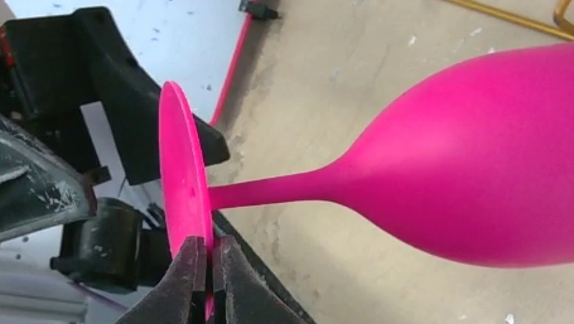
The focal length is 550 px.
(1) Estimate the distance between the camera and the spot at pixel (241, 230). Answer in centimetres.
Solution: approximately 55.4 cm
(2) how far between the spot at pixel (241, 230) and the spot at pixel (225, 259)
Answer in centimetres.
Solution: approximately 44.2 cm
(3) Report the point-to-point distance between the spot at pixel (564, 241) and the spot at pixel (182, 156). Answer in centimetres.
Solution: approximately 12.2 cm
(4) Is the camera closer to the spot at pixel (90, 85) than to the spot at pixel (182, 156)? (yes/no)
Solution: no
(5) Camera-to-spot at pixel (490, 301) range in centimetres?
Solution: approximately 32.5 cm
